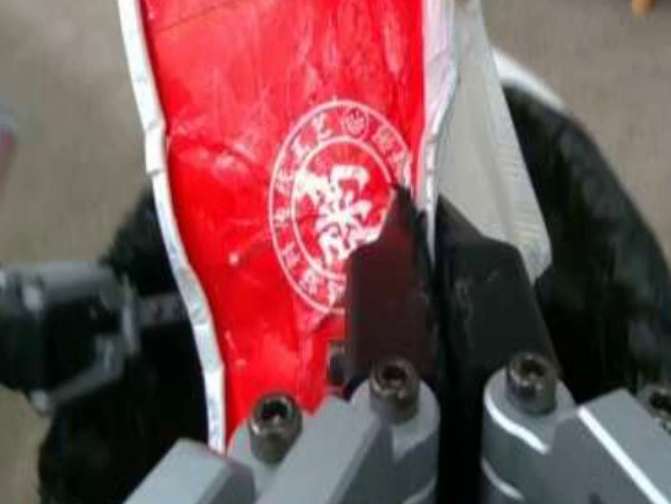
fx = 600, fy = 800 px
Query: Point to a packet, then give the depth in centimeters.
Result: x=269, y=36, 15.0 centimeters
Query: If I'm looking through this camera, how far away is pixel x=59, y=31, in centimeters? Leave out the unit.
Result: 152.4
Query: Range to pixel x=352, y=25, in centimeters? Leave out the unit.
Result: 14.6
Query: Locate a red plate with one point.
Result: No red plate visible.
